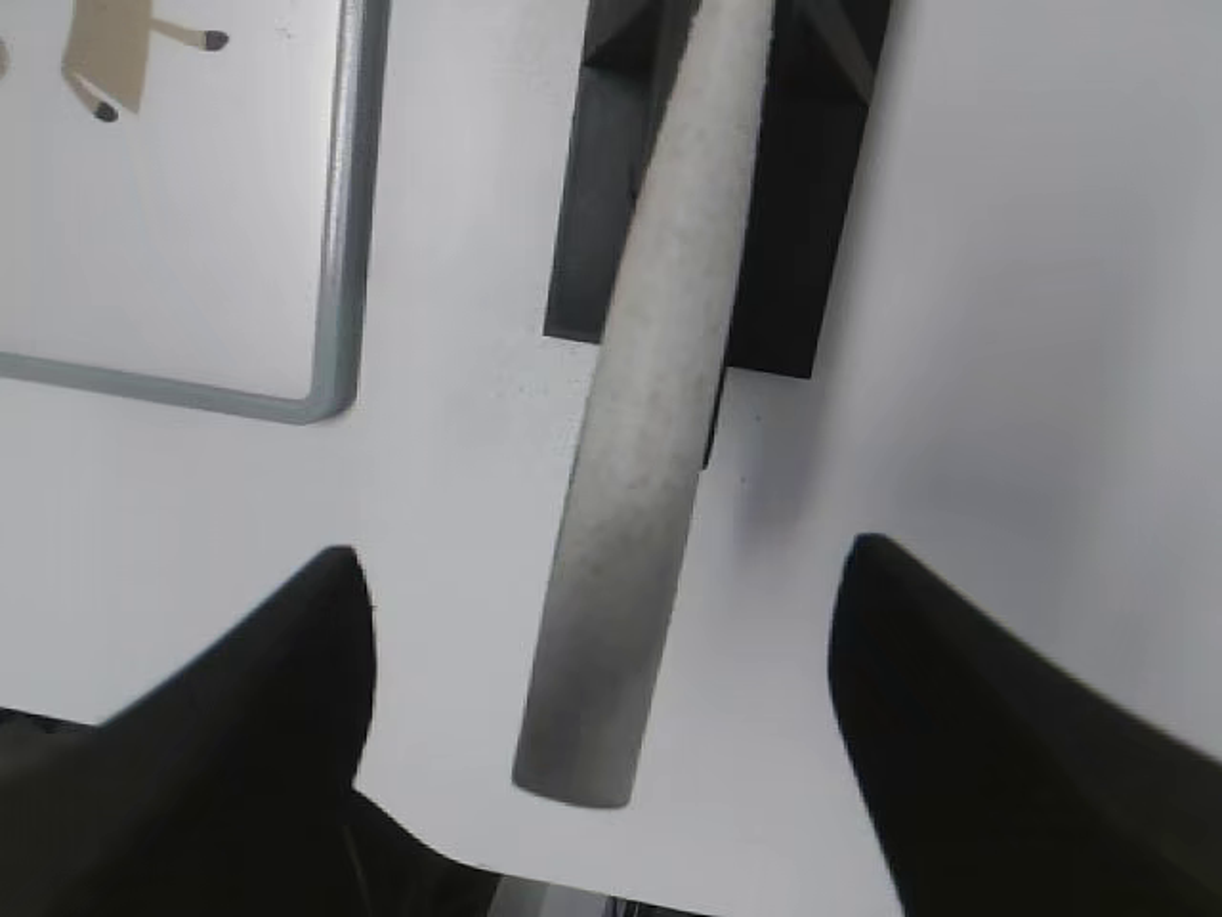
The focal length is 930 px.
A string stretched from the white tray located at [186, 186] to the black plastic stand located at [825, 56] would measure 0.18 m.
